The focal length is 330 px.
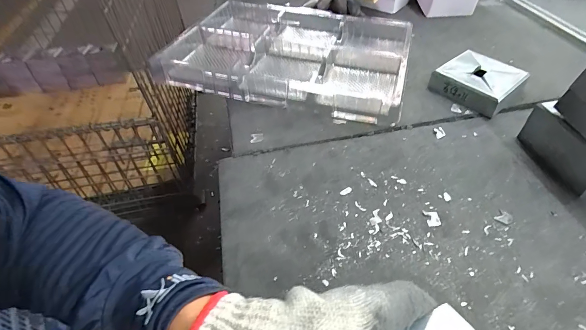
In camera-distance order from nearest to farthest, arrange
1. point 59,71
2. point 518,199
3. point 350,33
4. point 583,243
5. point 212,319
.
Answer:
point 212,319 < point 583,243 < point 518,199 < point 350,33 < point 59,71

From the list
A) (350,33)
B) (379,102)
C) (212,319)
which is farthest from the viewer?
(350,33)

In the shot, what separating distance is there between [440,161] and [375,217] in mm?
153

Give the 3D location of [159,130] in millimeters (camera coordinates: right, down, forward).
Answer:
(-401, -107, 1029)

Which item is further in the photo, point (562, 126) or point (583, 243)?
point (562, 126)

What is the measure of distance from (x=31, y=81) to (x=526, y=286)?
209.8cm

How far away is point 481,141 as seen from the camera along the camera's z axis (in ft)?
1.669

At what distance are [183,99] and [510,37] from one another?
3.994ft

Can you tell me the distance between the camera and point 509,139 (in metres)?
0.507

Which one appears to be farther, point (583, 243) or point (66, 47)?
point (66, 47)

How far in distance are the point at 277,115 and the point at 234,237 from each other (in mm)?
237

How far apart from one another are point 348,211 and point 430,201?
11.4 centimetres

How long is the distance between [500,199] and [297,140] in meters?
0.304

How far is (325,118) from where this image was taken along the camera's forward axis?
21.67 inches

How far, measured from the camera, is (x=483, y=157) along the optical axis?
19.02 inches

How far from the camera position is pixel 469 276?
0.360m

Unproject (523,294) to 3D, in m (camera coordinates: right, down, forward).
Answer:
(0.251, 0.141, 0.341)

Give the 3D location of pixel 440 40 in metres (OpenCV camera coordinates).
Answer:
(0.349, -0.295, 0.736)

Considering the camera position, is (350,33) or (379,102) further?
(350,33)

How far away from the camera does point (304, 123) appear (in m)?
0.544

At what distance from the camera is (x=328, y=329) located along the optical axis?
17.9 centimetres

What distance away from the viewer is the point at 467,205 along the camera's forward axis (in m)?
0.424

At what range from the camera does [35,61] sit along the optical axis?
169.4 centimetres
